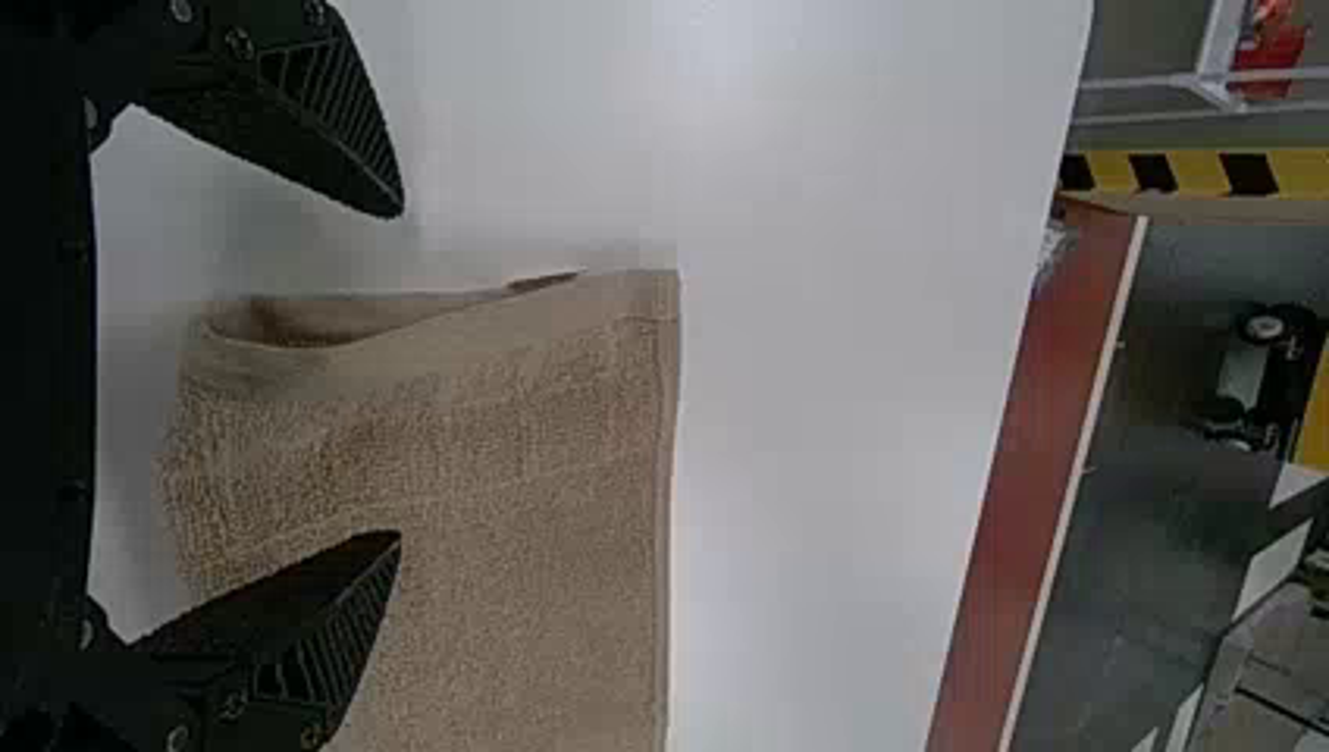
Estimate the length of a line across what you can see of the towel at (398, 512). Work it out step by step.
Physical size ≈ 16.8 cm
Opposite edges: (167, 512), (666, 512)
Size in pixels = 666 − 167 = 499 px
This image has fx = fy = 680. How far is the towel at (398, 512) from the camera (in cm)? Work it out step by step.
Depth = focal length × physical size / size in pixels = 680 × 16.8 / 499 = 22.9 cm
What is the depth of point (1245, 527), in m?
4.588
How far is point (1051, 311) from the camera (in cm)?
220.8
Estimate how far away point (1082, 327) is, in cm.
237.3
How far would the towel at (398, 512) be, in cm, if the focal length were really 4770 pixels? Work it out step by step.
Depth = focal length × physical size / size in pixels = 4770 × 16.8 / 499 = 160.6 cm
